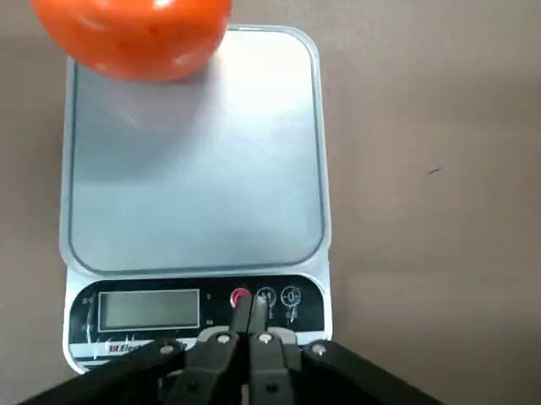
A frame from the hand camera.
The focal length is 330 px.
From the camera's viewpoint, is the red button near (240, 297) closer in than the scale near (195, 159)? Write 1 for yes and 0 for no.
1
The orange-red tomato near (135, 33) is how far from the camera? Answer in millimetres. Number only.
128
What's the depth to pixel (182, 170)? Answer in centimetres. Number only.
17.7
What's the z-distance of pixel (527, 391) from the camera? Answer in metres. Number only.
0.219
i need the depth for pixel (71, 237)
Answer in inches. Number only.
6.5
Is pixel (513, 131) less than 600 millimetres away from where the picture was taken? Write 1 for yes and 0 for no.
1
